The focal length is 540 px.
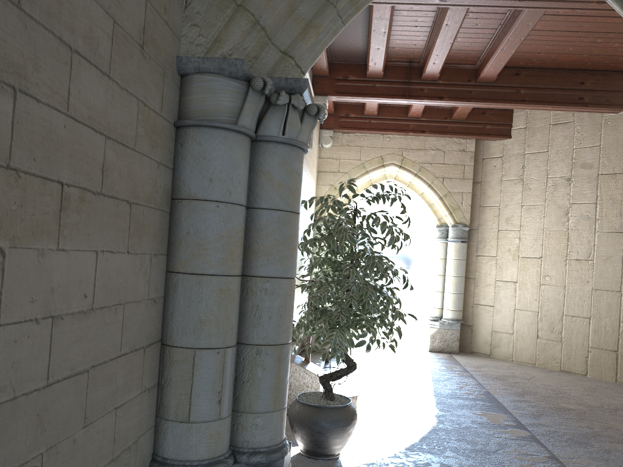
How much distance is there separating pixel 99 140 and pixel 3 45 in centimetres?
35

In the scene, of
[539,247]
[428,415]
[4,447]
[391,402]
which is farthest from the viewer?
[539,247]

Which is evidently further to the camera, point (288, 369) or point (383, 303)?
point (383, 303)

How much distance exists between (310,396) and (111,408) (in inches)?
76.1

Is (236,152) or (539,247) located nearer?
(236,152)

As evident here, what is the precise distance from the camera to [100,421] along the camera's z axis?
1.34 m

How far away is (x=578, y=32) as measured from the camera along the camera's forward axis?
15.8 feet

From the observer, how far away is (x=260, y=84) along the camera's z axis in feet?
5.71

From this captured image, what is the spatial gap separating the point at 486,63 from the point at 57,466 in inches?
209

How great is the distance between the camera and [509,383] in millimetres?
5556

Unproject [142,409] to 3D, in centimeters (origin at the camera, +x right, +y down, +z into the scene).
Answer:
(-51, 45, 161)

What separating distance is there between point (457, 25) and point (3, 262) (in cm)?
440

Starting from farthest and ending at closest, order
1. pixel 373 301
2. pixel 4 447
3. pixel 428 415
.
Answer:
pixel 428 415 → pixel 373 301 → pixel 4 447

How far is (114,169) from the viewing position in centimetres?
132

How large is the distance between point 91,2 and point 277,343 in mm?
1153

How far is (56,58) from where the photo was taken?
1.04 m

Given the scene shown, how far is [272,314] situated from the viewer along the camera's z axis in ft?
6.05

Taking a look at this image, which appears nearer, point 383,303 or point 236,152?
point 236,152

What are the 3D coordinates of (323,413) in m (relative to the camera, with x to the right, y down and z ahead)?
(0.07, 0.86, 2.98)

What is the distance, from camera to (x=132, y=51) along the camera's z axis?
1373 mm

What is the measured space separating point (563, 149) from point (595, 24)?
86.9 inches

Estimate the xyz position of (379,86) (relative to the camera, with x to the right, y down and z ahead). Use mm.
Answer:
(736, -1867, 5849)

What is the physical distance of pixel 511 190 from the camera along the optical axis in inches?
281
